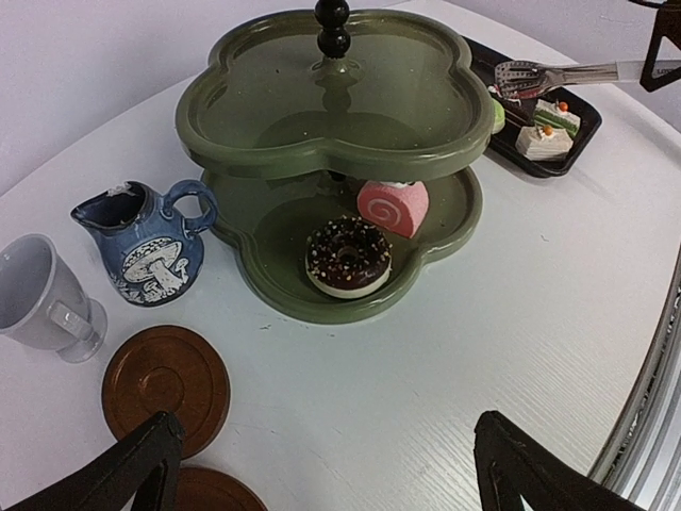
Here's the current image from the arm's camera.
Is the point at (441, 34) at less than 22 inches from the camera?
yes

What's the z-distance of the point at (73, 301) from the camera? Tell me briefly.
I'd estimate 9.0 inches.

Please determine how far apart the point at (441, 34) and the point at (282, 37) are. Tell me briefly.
Around 5.5 inches, point to point.

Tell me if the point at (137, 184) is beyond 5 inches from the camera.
yes

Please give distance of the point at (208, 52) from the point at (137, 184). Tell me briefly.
15.3 inches

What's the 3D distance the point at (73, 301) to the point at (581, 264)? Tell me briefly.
Best guess: 18.0 inches.

